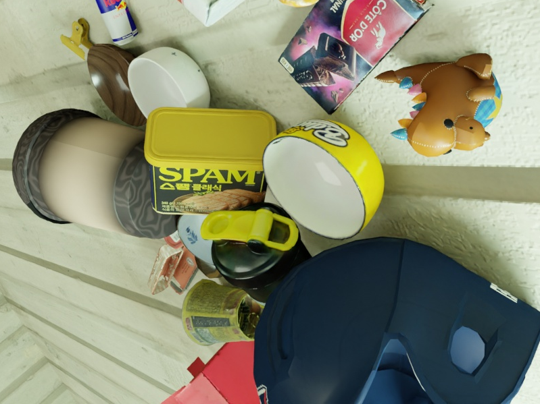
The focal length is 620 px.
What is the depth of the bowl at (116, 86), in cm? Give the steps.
Edges: (111, 44), (125, 123)
Real span ≈ 10.5 cm
Apparent span = √((125 − 111)² + (123 − 44)²) = 80 px
Depth = focal length × real span ÷ apparent span = 620 × 10.5 ÷ 80 = 81.4 cm
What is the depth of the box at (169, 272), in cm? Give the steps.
Edges: (180, 246), (180, 294)
Real span ≈ 7.9 cm
Apparent span = 294 − 246 = 48 px
Depth = focal length × real span ÷ apparent span = 620 × 7.9 ÷ 48 = 102.0 cm
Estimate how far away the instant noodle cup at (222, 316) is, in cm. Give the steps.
Edges: (182, 312), (261, 312)
Real span ≈ 11.8 cm
Apparent span = 261 − 182 = 79 px
Depth = focal length × real span ÷ apparent span = 620 × 11.8 ÷ 79 = 92.6 cm
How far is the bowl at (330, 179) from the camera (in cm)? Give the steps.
Edges: (265, 178), (384, 178)
Real span ≈ 11.3 cm
Apparent span = 384 − 265 = 119 px
Depth = focal length × real span ÷ apparent span = 620 × 11.3 ÷ 119 = 58.9 cm
